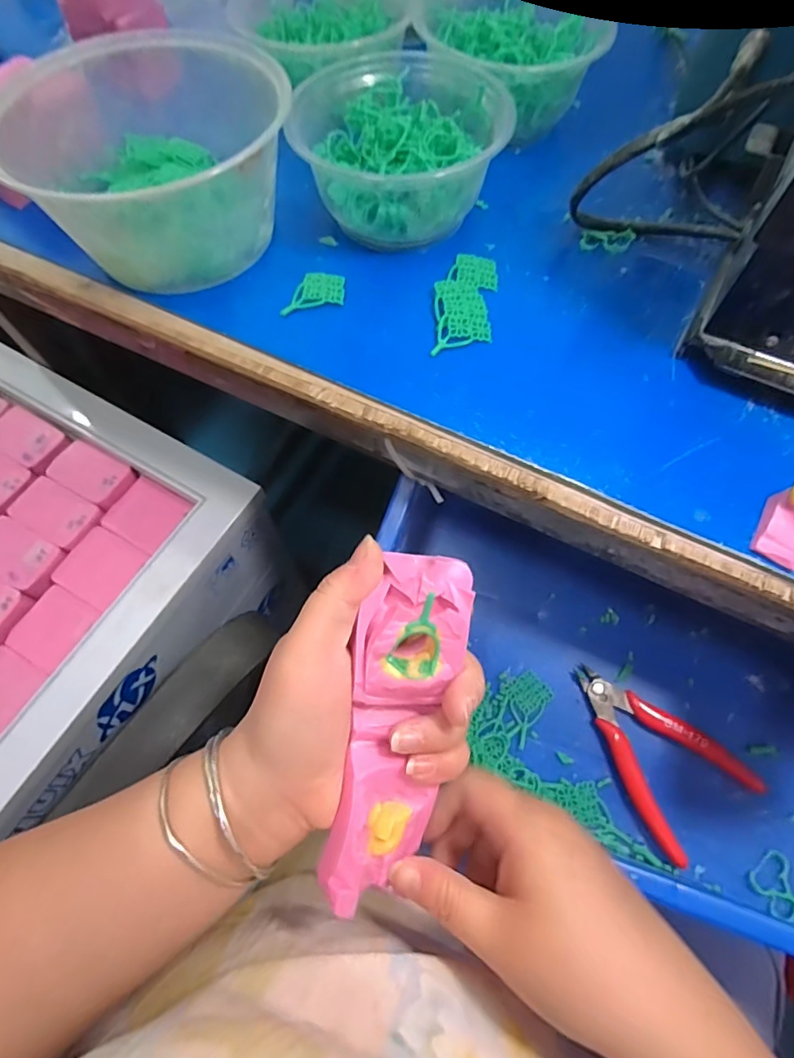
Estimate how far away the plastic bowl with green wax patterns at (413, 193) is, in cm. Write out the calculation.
Edge pixels: (284, 130), (514, 130)
Actual size ≈ 14.8 cm
Size in the image = 514 - 284 = 230 px
Focal length ≈ 520 px
Distance from the camera = focal length × actual size / size in the image = 520 × 14.8 / 230 = 33.5 cm
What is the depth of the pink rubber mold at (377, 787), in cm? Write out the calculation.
Edge pixels: (407, 553), (352, 917)
Actual size ≈ 15.5 cm
Size in the image = √((407 - 352)² + (917 - 553)²) = 368 px
Distance from the camera = focal length × actual size / size in the image = 520 × 15.5 / 368 = 21.9 cm
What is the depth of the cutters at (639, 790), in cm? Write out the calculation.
Edge pixels: (579, 666), (686, 869)
Actual size ≈ 15.0 cm
Size in the image = √((686 - 579)² + (869 - 666)²) = 229 px
Distance from the camera = focal length × actual size / size in the image = 520 × 15.0 / 229 = 34.1 cm
